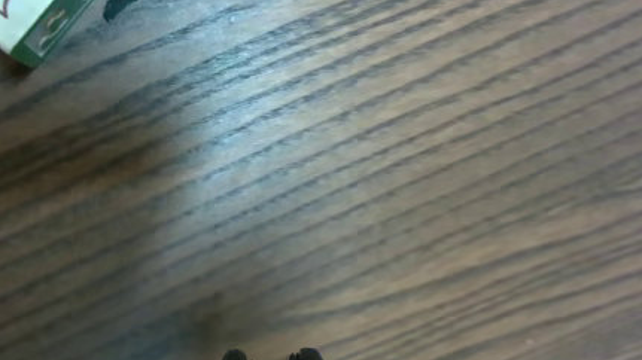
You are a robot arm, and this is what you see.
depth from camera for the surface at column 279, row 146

The surface at column 279, row 146 sits about 14.7 centimeters away.

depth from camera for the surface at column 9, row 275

The surface at column 9, row 275 sits about 12.4 centimeters away.

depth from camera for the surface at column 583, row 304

The surface at column 583, row 304 sits about 19.9 centimeters away.

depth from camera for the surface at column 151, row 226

The surface at column 151, row 226 sits about 13.7 centimeters away.

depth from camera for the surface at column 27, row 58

The surface at column 27, row 58 sits about 10.8 centimeters away.

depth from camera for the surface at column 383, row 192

The surface at column 383, row 192 sits about 16.2 centimeters away.

